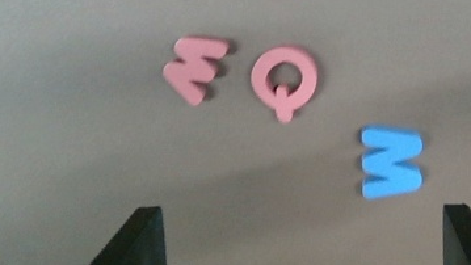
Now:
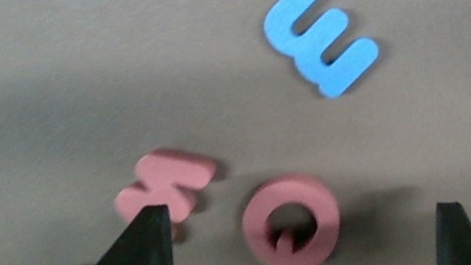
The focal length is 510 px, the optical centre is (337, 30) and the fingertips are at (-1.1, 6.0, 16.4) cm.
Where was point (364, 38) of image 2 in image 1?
out of view
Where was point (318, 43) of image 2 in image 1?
out of view
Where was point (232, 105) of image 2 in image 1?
out of view
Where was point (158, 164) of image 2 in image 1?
[189, 44]
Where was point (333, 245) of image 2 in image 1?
[314, 89]
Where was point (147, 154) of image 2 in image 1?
[181, 38]
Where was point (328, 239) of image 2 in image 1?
[311, 85]
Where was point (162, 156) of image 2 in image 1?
[191, 39]
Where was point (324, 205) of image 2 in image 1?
[306, 63]
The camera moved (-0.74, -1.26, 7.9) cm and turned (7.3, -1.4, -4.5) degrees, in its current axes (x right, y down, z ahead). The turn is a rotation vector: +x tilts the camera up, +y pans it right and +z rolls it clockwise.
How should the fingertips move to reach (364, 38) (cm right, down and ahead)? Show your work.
Match in image 1: out of view, so can't triangulate
Depth ≈ 16.8 cm
Right of the camera = (x - centre x) * depth / focal length = (364 - 337) * 16.8 / 510 = 0.9 cm
Down from the camera = (y - centre y) * depth / focal length = (38 - 30) * 16.8 / 510 = 0.3 cm
From the fingertips = (right, down, depth) - fingertips = (0.9, 0.3, 16.8) - (-1.1, 6.0, 16.4) = (2.0, -5.7, 0.4) cm
If I closed now, would that point be between the fingertips? no
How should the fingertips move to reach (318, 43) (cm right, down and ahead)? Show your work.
Match in image 1: out of view, so can't triangulate
Depth ≈ 16.8 cm
Right of the camera = (x - centre x) * depth / focal length = (318 - 337) * 16.8 / 510 = -0.6 cm
Down from the camera = (y - centre y) * depth / focal length = (43 - 30) * 16.8 / 510 = 0.4 cm
From the fingertips = (right, down, depth) - fingertips = (-0.6, 0.4, 16.8) - (-1.1, 6.0, 16.4) = (0.5, -5.6, 0.4) cm
If I closed now, would that point be between the fingertips? no
